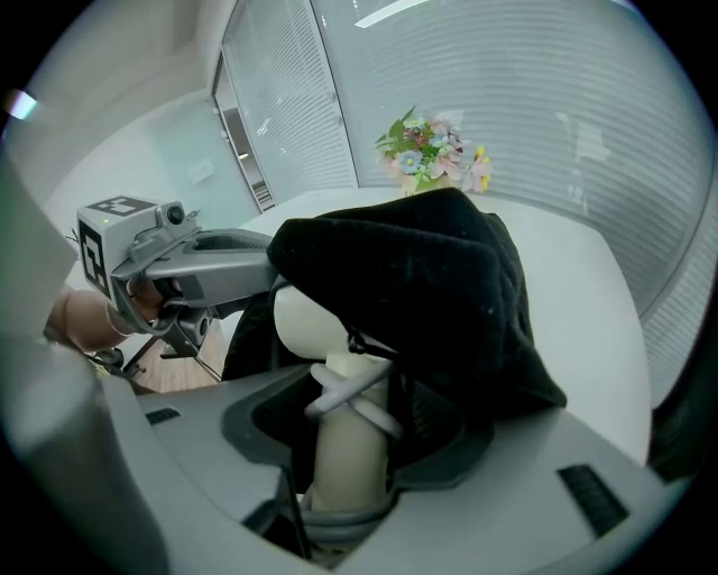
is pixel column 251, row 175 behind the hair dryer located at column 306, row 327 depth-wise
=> Yes.
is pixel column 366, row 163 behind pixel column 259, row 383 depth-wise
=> Yes.
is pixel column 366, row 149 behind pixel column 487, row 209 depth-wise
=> Yes.
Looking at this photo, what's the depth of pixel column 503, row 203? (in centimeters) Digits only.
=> 31
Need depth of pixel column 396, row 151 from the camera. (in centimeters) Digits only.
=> 29
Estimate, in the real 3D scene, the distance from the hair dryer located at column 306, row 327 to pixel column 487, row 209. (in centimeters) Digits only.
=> 42
